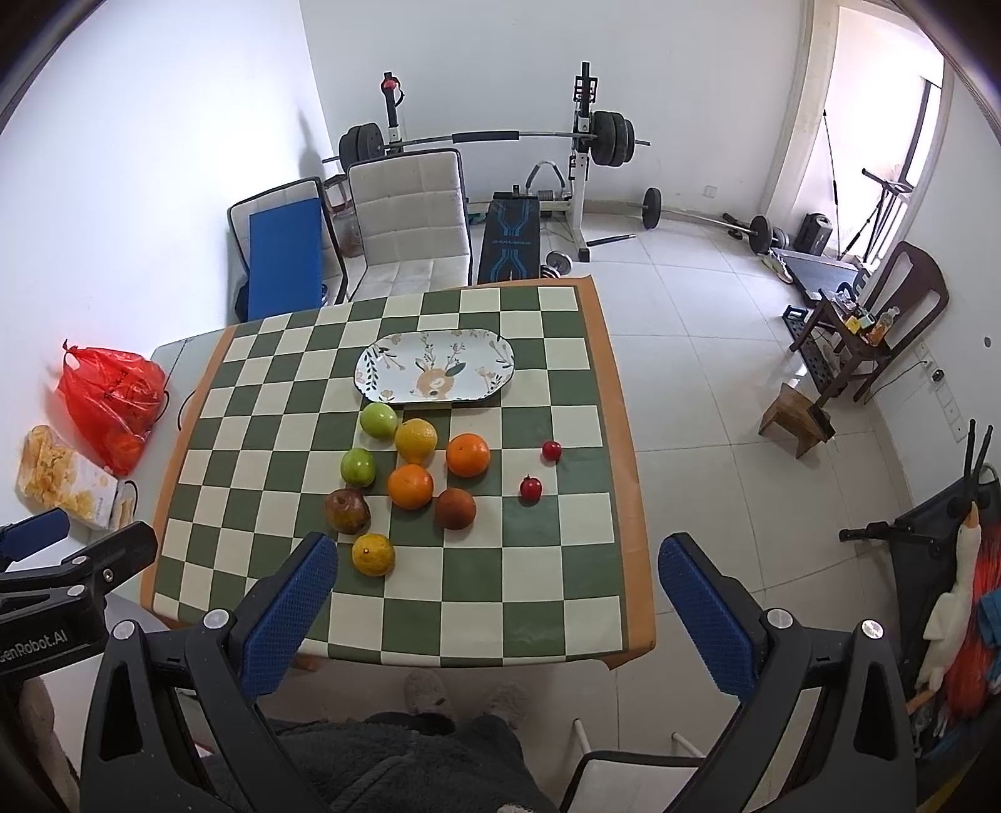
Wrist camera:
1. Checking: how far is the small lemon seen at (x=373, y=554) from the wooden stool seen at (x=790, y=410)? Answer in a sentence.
That's roughly 153.3 cm.
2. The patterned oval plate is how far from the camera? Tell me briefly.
65.3 cm, roughly.
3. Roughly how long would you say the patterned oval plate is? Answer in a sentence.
I'd guess 27.4 cm.
